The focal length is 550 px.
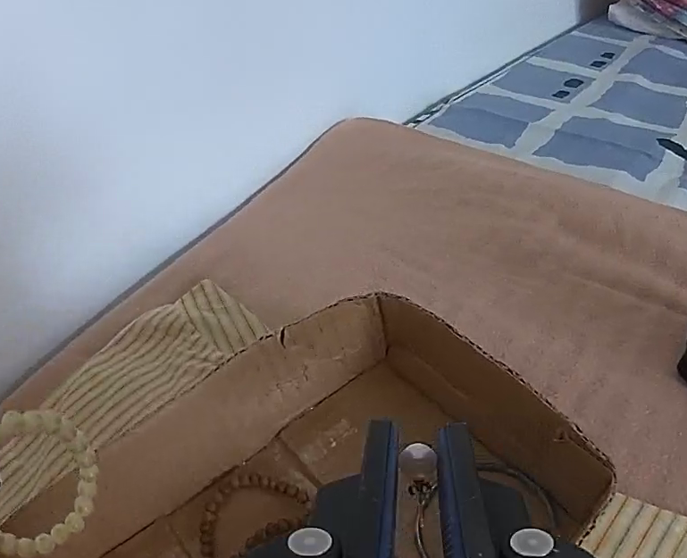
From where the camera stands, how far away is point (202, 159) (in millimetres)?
470

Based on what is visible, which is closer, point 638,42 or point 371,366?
point 371,366

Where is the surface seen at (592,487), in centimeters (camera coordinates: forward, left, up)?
(21.3, -10.9, -9.3)

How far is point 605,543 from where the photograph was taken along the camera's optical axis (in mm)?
226

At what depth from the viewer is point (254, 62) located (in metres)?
0.467

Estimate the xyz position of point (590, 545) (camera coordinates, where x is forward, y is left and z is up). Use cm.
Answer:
(22.7, -11.8, -13.2)

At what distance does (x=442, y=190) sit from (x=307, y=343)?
23.5 cm

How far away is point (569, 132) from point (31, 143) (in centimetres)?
52.7

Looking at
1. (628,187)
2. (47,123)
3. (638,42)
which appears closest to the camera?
(47,123)

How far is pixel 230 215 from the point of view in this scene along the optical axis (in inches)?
20.08

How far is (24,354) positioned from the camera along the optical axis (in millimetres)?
396

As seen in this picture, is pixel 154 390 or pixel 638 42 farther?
pixel 638 42

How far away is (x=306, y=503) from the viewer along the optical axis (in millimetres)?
268

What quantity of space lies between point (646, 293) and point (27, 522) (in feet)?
1.351

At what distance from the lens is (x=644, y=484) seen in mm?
247

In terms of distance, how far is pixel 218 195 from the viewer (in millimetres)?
498

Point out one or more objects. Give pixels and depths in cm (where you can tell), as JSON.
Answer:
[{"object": "small pearl earring", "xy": [419, 462], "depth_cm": 11.3}, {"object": "pale bead bracelet", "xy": [46, 494]}, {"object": "open cardboard box", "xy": [314, 360], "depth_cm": 30.2}]

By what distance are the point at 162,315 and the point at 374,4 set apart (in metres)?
0.390
